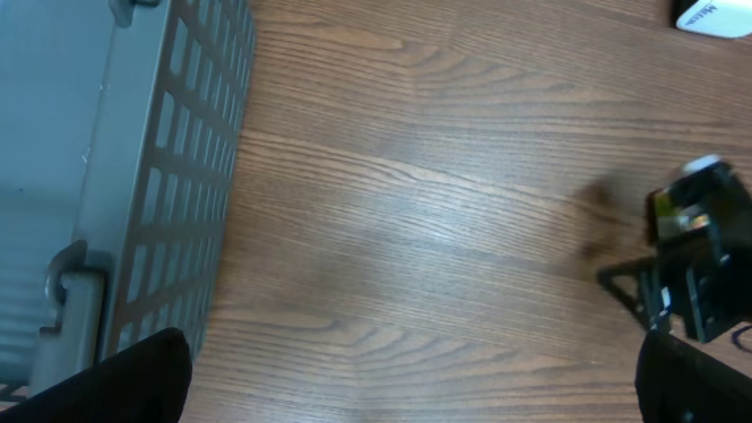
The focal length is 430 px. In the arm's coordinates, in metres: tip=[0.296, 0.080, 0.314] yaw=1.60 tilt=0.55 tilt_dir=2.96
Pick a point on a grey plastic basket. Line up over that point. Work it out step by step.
Grey plastic basket: at (117, 73)
Spot straight below the gripper: (363, 262)
Error right in the image: about -0.107 m
Error up in the image: about 0.091 m
Image right, in the arm's axes = (cos(yaw), sin(yaw)) = (cos(1.60), sin(1.60)) = (-0.029, 1.000)
Image up, in the arm's axes = (-sin(yaw), cos(yaw)) = (-1.000, -0.029)
Move = error right * image right + error up * image up = -0.107 * (-0.029, 1.000) + 0.091 * (-1.000, -0.029) = (-0.088, -0.110) m
New position = tip + move = (0.296, 0.080) + (-0.088, -0.110) = (0.208, -0.030) m
Length of the move = sqrt((-0.088)^2 + (-0.110)^2) = 0.141 m
Lined up already (within 0.02 m)? 0.141 >= 0.02, so no
